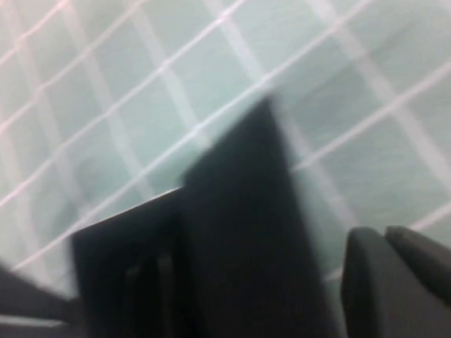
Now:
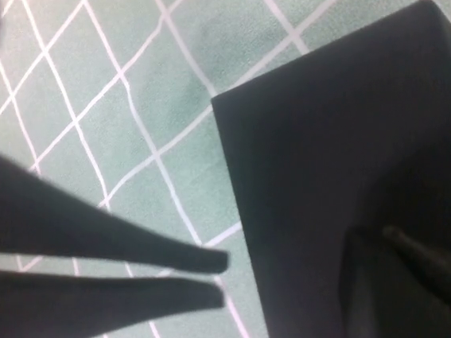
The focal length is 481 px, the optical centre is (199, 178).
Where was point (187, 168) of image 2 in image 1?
[61, 262]
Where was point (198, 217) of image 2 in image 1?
hidden
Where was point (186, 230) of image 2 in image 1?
hidden
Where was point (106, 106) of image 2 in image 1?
[7, 211]
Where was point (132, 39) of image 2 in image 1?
[33, 164]
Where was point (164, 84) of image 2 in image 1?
[52, 199]
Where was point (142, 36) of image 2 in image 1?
[41, 163]
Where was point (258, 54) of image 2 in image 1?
[117, 186]
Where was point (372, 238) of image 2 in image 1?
on the gripper
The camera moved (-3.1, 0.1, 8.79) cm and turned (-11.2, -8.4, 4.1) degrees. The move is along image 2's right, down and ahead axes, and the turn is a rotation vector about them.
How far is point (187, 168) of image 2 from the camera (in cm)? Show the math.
Same point in image 1: (61, 262)
Lens distortion: small
Without the rotation = (61, 262) rotated by (11.2, 8.4, -4.1) degrees = (139, 173)
Parallax in x = 139 − 187 = -48 px
Pixels from centre = 139 − 199 = -60 px
Depth = (focal length × move right − pixels from centre × move ahead) ÷ parallax = (481 × (-3.1) − (-60) × 8.79) ÷ (-48) = (-1491.1 − (-527.4)) ÷ (-48) = -963.7 ÷ (-48) = 20.1 cm
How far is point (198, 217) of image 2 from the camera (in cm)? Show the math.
Same point in image 1: hidden, so can't triangulate
Depth by eye ≈ 20.9 cm
